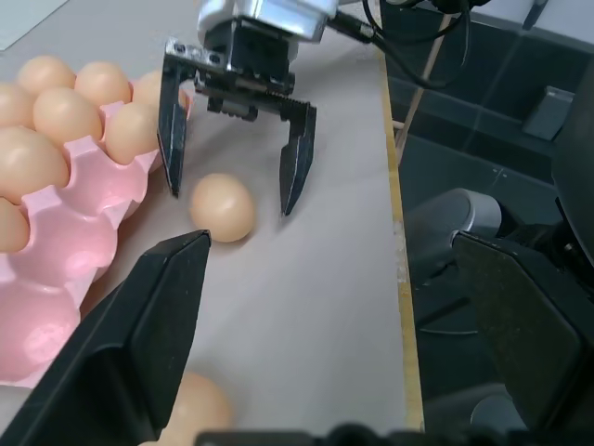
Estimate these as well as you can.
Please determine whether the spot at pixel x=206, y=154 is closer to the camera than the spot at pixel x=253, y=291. No
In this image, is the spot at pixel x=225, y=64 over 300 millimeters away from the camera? No
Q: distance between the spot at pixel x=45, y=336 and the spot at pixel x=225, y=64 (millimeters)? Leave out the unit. 173
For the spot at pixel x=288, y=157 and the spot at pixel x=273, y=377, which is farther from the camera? spot at pixel x=288, y=157
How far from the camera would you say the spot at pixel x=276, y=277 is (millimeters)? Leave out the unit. 219
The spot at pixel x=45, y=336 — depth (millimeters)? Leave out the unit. 174
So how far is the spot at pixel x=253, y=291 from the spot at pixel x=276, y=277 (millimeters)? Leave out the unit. 16
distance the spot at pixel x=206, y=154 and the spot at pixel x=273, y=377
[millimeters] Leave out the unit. 174
